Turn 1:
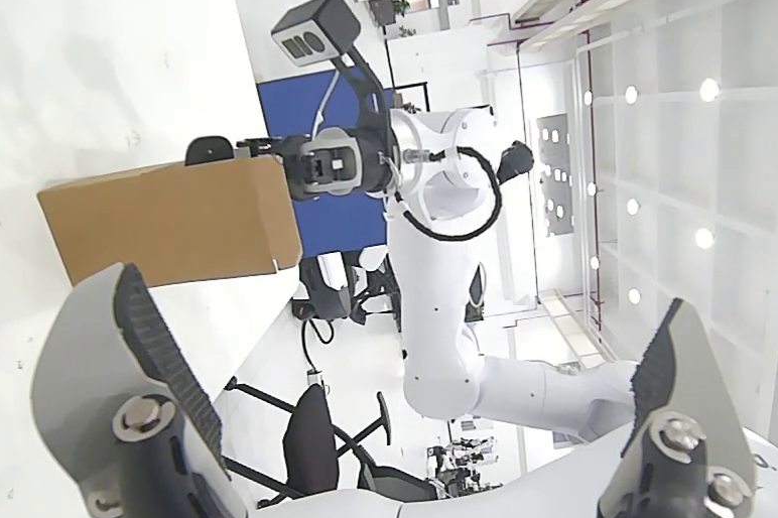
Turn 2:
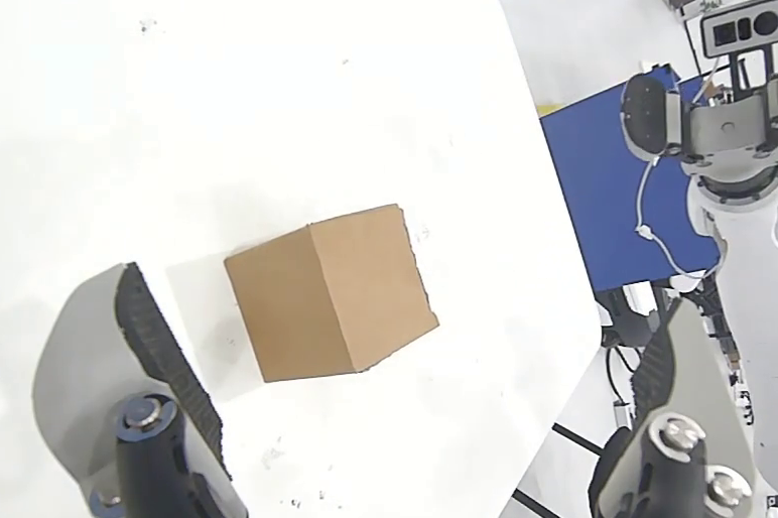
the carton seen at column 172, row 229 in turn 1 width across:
8.5 cm
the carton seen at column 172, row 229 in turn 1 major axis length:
17.2 cm
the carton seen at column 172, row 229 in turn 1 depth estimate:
34.1 cm
